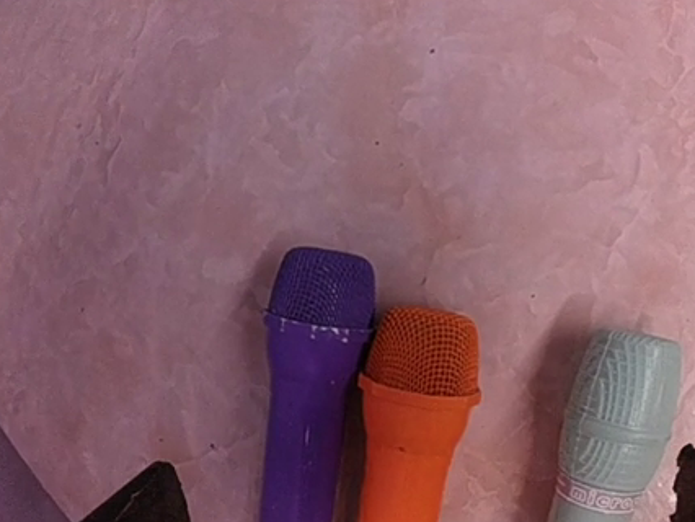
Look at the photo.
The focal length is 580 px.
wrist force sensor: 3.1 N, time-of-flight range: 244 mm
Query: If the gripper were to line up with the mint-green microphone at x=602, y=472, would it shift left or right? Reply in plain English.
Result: Right.
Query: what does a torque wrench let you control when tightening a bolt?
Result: how much torque is applied
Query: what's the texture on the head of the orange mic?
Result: a fine mesh grid
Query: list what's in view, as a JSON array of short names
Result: ["purple microphone", "orange microphone", "pale green microphone", "pinkish mottled surface", "black gripper tips"]
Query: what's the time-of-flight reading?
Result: 244 mm
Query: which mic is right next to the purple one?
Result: The orange microphone is right next to the purple one.
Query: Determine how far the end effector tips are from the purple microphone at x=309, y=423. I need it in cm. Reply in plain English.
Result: Looks like 14.0 cm.
